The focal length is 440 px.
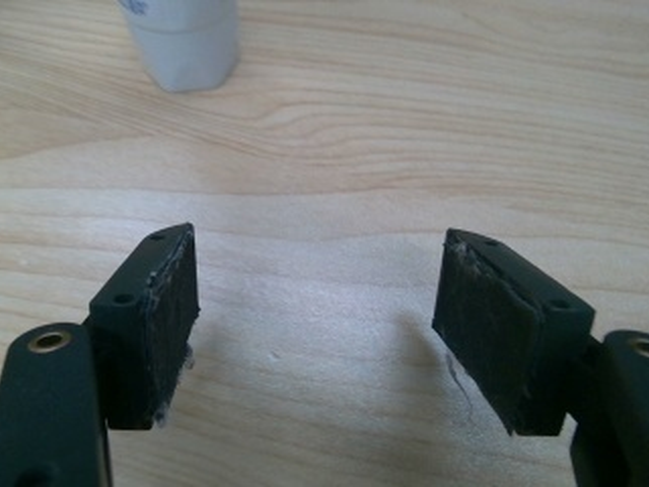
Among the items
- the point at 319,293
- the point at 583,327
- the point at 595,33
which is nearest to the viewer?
the point at 583,327

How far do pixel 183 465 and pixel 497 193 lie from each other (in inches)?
4.59

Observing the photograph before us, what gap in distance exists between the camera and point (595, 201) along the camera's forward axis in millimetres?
143

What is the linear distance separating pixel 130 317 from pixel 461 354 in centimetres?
6.5

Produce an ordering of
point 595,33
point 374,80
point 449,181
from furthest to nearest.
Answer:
1. point 595,33
2. point 374,80
3. point 449,181

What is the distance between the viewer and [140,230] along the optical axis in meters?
0.124

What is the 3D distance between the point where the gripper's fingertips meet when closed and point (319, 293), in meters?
0.010

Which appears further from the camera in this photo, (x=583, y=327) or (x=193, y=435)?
(x=193, y=435)

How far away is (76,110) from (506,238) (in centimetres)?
14.7

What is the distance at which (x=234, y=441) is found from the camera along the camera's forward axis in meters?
0.100

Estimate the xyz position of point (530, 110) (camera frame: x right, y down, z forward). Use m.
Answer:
(0.071, -0.046, 0.161)

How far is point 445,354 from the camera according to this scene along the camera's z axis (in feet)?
0.378

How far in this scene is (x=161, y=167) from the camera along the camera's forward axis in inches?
5.36

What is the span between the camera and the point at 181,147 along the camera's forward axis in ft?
0.462

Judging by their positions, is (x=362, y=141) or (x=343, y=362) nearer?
(x=343, y=362)

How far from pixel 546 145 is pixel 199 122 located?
116 mm

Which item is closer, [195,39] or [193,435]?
[193,435]

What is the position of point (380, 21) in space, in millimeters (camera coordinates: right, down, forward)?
(22, -90, 181)

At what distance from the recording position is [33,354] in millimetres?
58

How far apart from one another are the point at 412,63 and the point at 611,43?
81 mm

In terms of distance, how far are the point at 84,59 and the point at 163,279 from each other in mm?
131

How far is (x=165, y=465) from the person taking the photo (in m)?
0.096

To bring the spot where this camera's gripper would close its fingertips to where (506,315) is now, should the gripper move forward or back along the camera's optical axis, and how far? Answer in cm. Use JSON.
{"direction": "back", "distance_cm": 3.6}

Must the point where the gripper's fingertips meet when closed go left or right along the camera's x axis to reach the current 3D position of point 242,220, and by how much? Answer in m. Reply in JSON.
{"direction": "left", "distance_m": 0.022}

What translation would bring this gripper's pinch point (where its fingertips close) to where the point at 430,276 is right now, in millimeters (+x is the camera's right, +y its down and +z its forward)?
(32, 3, 13)

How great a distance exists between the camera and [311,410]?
0.345 ft

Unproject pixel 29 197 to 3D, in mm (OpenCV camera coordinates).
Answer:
(-91, -14, 127)
